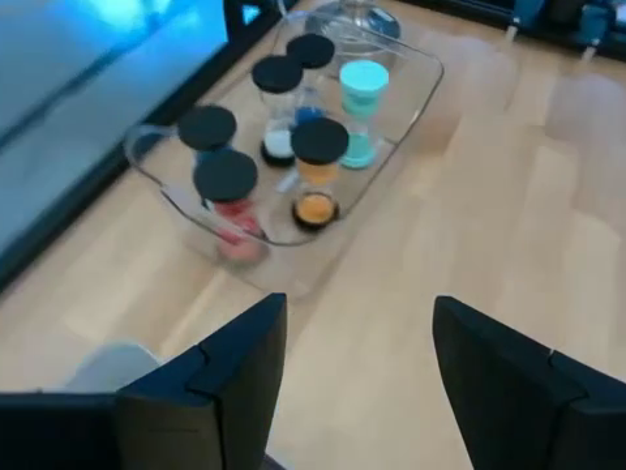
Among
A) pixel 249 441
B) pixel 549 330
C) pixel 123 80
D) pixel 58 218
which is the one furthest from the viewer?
pixel 123 80

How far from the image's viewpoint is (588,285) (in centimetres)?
37.6

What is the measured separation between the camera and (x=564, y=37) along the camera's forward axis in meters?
0.57

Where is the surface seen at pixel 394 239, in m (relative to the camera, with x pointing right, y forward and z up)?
(0.077, 0.399, -0.004)

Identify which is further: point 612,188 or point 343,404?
point 612,188

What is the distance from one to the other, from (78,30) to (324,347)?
233.8cm

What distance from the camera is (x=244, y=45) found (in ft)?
1.82

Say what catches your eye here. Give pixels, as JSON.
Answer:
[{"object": "short cylinders", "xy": [283, 144]}, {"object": "clear tray", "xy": [416, 95]}]

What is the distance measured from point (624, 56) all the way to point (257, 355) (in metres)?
0.71

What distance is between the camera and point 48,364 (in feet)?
1.07

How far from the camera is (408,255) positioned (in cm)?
39.0

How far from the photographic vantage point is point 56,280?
0.37m

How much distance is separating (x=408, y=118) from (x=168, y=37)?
1.95 m

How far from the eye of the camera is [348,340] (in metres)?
0.34

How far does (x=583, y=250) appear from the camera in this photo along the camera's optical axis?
0.40m

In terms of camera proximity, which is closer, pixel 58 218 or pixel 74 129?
pixel 58 218

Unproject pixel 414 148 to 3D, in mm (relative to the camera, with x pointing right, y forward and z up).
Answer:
(113, 470, 97)

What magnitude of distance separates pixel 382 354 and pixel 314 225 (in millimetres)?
134
